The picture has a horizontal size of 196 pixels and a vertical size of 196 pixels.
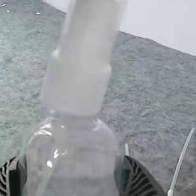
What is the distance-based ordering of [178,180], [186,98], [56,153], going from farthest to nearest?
1. [186,98]
2. [178,180]
3. [56,153]

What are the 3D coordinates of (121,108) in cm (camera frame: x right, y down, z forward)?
(3.7, 1.7, 44.9)

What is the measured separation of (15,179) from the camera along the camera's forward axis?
11.4 cm

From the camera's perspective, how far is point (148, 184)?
104mm

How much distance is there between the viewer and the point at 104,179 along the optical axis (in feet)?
0.400

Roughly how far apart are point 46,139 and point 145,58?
47.8 centimetres

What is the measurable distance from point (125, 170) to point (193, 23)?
51.9 cm

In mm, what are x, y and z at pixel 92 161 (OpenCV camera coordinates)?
(-2, 27, 118)

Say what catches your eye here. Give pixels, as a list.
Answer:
- clear bottle [72, 141]

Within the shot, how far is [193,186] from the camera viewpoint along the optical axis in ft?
1.107

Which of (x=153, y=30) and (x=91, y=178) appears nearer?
(x=91, y=178)

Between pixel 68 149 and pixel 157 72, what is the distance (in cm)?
44.0

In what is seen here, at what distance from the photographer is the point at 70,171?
0.116 metres

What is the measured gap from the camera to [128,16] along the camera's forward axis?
2.161ft

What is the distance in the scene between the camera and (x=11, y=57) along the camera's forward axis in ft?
1.709

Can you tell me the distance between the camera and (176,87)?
494 mm

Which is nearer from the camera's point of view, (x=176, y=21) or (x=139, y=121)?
(x=139, y=121)
